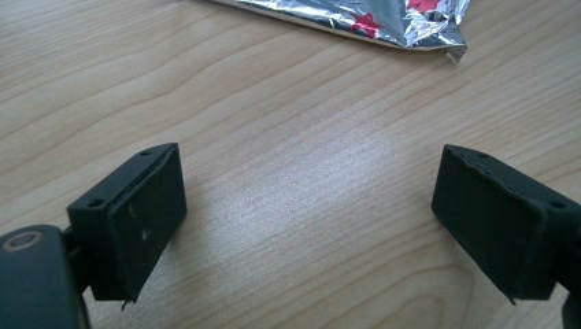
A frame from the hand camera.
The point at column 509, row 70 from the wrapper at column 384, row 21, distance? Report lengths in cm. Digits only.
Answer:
6.0
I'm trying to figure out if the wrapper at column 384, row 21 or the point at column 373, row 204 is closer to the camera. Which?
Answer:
point at column 373, row 204
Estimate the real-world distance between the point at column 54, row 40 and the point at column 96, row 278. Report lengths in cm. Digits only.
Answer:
12.2
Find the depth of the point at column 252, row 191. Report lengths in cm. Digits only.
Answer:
10.6
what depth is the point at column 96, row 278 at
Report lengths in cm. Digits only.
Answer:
6.5
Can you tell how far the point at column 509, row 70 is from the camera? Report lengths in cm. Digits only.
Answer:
13.1
